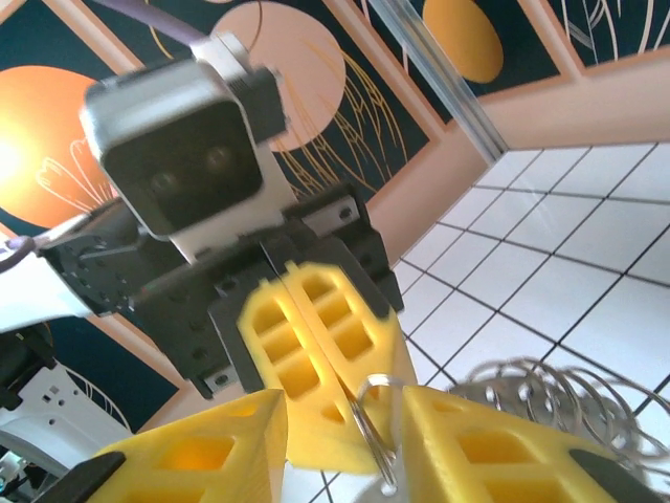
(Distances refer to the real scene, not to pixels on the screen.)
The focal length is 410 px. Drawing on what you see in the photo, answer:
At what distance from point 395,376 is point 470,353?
41.1 cm

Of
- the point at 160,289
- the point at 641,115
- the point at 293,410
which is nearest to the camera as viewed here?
the point at 293,410

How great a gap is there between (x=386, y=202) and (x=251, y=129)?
71.7 centimetres

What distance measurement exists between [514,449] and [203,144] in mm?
108

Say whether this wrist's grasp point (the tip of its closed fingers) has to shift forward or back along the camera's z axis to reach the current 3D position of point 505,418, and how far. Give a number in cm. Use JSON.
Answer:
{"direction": "back", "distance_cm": 2.1}

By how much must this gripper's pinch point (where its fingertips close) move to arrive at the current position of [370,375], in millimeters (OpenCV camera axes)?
(8, -1, 23)

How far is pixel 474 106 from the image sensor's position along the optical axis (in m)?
0.808

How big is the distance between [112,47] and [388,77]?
1.572 feet

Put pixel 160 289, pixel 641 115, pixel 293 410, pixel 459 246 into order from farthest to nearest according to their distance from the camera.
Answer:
1. pixel 459 246
2. pixel 641 115
3. pixel 160 289
4. pixel 293 410

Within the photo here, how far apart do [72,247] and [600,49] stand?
61.7 centimetres

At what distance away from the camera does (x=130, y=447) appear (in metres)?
0.065

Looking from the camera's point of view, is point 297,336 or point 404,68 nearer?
point 297,336

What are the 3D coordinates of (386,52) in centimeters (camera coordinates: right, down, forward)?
(9.8, -38.2, 77.6)

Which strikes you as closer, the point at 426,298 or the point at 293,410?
the point at 293,410

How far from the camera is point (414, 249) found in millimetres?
785

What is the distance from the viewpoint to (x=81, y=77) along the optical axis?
0.658m

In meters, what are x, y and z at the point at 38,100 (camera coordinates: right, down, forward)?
(-0.470, -0.246, 0.649)

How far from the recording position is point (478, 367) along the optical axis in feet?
1.516

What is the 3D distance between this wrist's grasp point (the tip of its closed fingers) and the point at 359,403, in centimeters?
2.0

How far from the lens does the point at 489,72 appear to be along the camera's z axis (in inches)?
28.11

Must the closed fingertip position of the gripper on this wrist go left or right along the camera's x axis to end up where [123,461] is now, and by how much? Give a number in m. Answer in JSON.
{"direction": "left", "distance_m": 0.034}

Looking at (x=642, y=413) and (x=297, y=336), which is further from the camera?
(x=642, y=413)

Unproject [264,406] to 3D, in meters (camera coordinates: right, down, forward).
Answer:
(-0.014, 0.029, 0.080)

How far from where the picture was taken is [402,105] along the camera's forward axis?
0.804 m

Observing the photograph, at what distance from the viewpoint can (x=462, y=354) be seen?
0.503m

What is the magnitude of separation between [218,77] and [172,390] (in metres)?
0.800

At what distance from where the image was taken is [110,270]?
0.239 m
